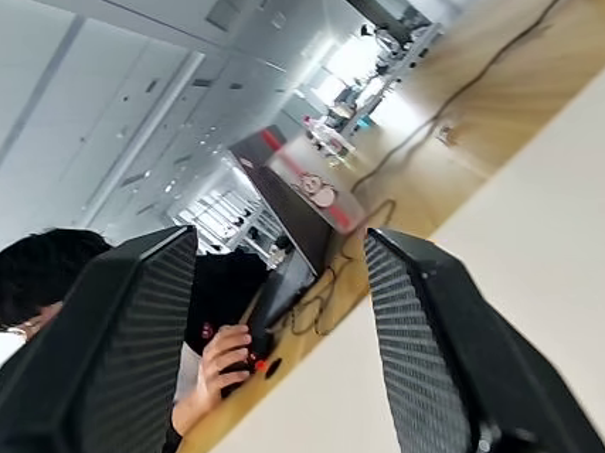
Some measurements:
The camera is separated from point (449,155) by 0.56 m.
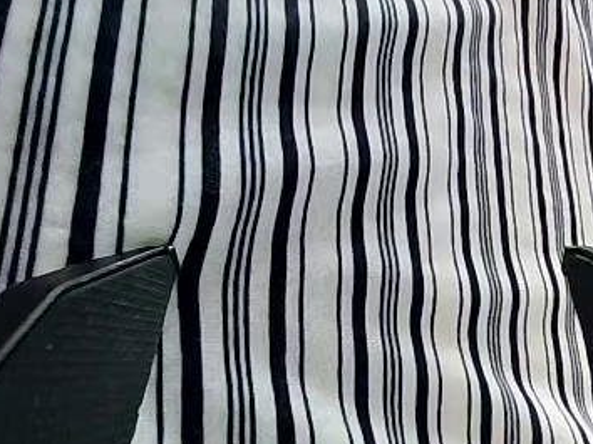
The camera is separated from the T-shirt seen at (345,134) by 0.13 m.
